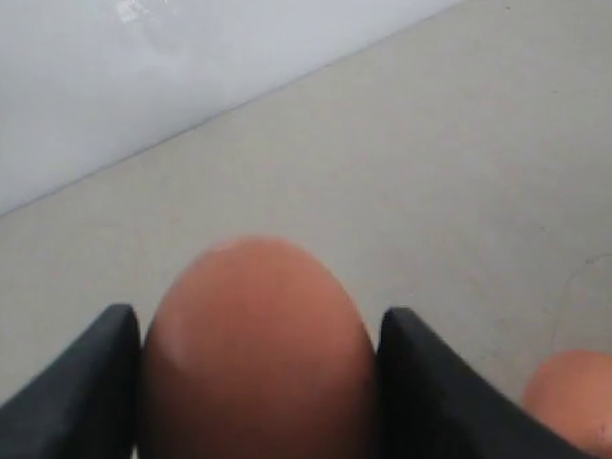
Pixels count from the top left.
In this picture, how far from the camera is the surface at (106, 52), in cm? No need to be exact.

62 centimeters

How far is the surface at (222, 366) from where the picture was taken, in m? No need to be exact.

0.10 meters

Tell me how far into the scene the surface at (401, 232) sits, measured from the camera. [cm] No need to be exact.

41 centimeters

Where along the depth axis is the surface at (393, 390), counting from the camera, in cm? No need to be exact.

11 centimeters

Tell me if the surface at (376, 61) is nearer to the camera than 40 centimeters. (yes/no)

No

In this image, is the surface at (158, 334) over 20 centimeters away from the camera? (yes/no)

No

